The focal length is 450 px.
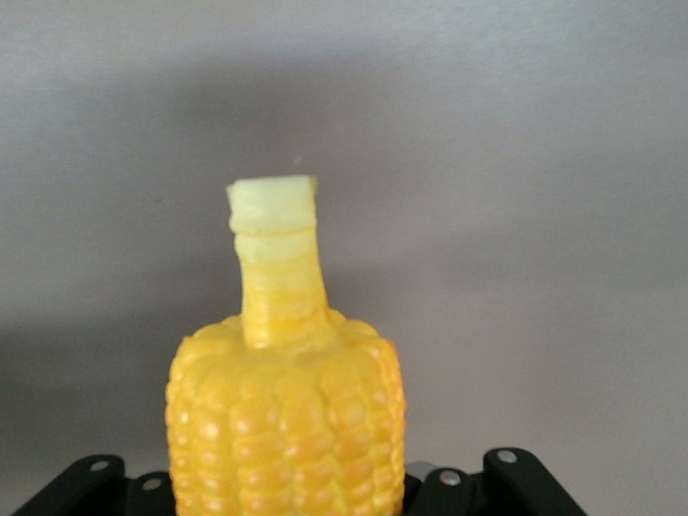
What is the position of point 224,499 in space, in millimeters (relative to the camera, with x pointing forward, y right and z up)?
(84, -23, -46)

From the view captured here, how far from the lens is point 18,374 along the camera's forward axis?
0.973ft

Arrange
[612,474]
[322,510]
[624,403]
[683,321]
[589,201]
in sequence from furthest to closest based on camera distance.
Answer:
[612,474], [624,403], [683,321], [589,201], [322,510]

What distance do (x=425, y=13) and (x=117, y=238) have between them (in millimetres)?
198

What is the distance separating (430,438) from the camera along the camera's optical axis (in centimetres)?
30.5

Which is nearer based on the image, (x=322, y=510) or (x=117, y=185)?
(x=322, y=510)

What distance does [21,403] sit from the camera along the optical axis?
30.7 cm

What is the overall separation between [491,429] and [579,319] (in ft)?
0.314

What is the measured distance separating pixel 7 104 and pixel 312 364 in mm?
230

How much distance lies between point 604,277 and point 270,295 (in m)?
0.220

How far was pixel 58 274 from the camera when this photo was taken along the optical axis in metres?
0.264

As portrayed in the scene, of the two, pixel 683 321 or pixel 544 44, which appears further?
pixel 683 321

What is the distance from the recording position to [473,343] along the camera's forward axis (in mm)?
272

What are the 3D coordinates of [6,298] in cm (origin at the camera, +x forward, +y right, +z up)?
(27.2, -20.7, -2.5)

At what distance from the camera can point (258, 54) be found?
211 mm

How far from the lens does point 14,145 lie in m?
0.233

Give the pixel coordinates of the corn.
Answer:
[285,451]

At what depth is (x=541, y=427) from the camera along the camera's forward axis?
297 mm
